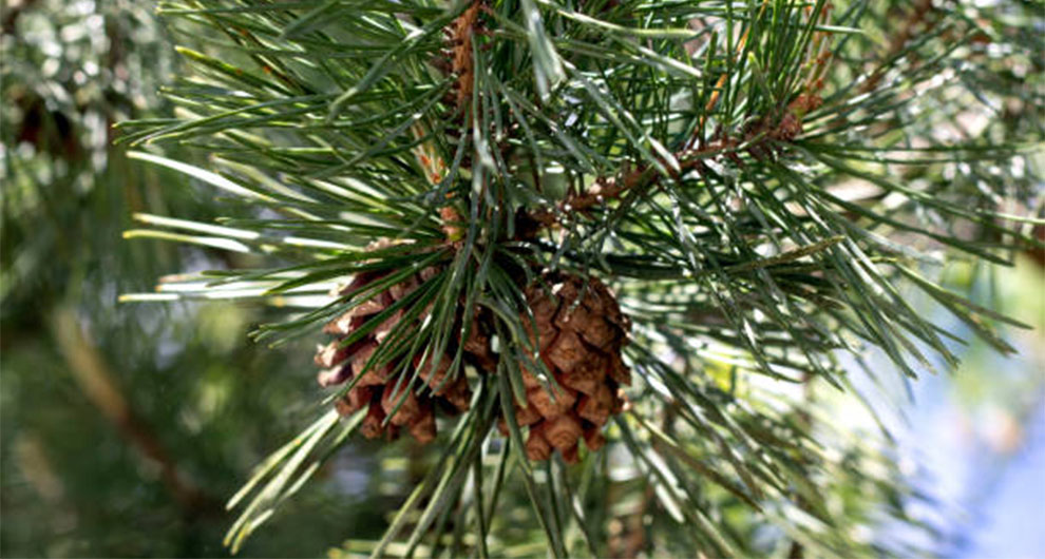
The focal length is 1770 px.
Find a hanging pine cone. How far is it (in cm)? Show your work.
Location: (572, 365)
Opposite edges: (564, 458), (581, 278)
Apparent span = √((581 - 564)² + (458 - 278)²) = 181 px
Physical span ≈ 4.8 cm
Depth = focal length × physical span / apparent span = 1770 × 4.8 / 181 = 46.9 cm
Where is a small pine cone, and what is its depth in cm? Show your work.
Location: (392, 373)
Opposite edges: (335, 293), (461, 409)
Apparent span = √((461 - 335)² + (409 - 293)²) = 171 px
Physical span ≈ 4.6 cm
Depth = focal length × physical span / apparent span = 1770 × 4.6 / 171 = 47.6 cm
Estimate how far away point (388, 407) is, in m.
0.470
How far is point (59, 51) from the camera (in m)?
0.667
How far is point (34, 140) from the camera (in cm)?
68.7
